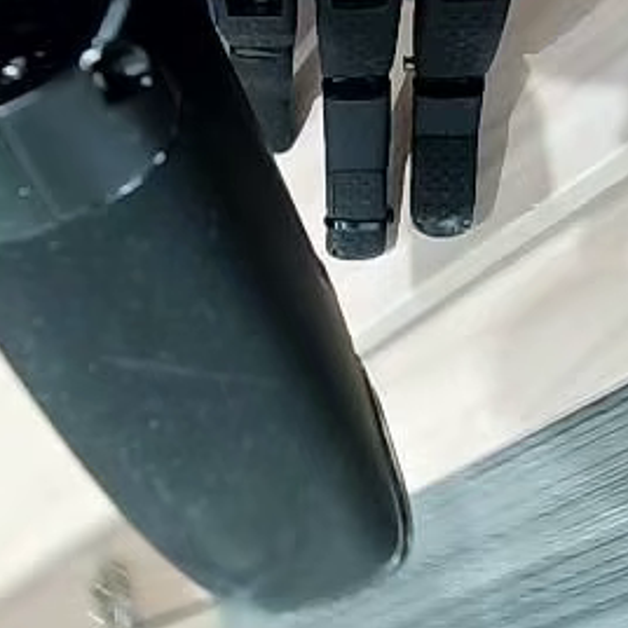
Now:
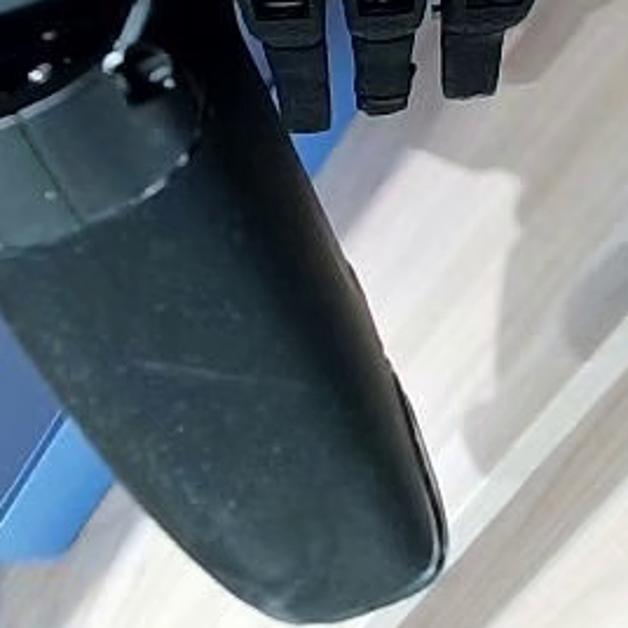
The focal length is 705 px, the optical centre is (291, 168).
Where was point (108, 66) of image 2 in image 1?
moved
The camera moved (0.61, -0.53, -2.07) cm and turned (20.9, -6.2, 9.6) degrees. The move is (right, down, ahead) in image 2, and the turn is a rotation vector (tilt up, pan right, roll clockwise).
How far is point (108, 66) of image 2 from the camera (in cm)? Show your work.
In image 1: it moved, so can't triangulate
Estimated depth ≈ 5.3 cm
